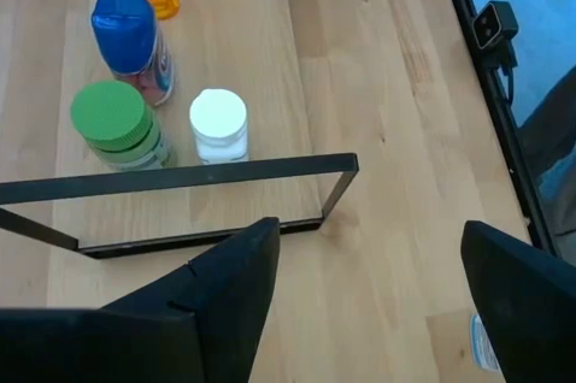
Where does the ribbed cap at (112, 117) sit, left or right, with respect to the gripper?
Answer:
Left
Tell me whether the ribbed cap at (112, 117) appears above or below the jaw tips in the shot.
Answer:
Above
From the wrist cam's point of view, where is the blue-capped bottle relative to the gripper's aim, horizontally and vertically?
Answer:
6.4 inches to the left; 2.2 inches up
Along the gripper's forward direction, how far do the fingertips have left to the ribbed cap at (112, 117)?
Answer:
5.9 inches
